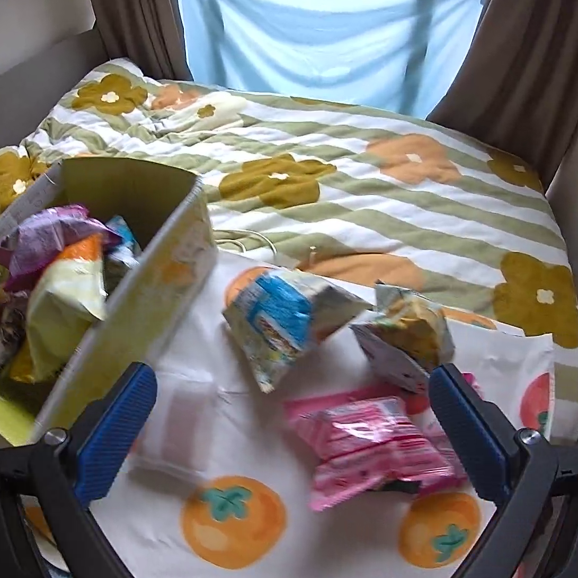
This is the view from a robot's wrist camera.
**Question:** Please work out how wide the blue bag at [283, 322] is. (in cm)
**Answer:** About 11.8 cm

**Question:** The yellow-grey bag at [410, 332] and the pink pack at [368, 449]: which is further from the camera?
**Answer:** The yellow-grey bag

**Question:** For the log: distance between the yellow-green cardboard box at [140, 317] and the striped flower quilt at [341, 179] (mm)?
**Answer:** About 760 mm

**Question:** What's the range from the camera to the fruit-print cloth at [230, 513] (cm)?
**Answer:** About 26.1 cm

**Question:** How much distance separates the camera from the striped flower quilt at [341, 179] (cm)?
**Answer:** About 91.5 cm

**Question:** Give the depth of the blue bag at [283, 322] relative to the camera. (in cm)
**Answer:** About 31.6 cm

